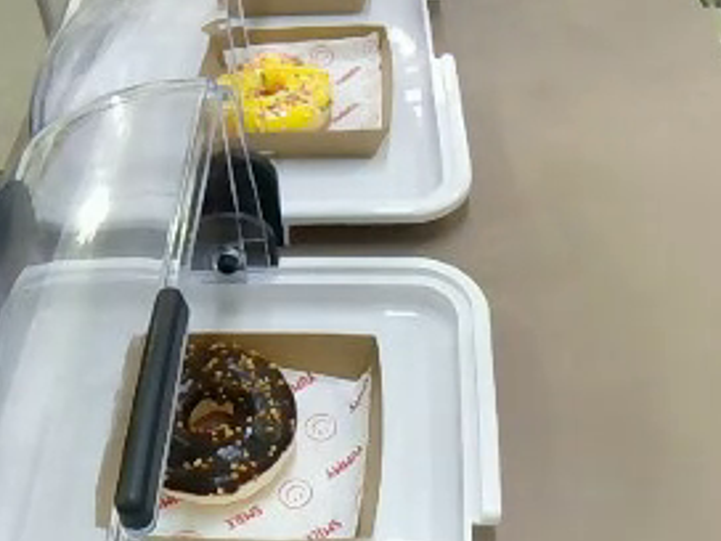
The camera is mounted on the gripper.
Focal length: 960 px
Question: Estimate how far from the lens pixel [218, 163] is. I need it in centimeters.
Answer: 54.4

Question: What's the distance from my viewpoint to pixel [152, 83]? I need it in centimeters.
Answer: 48.2

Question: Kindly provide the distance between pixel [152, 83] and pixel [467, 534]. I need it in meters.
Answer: 0.280

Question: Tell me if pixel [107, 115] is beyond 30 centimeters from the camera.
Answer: yes

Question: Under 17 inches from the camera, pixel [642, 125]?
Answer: no

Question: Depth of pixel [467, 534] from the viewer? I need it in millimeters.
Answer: 469

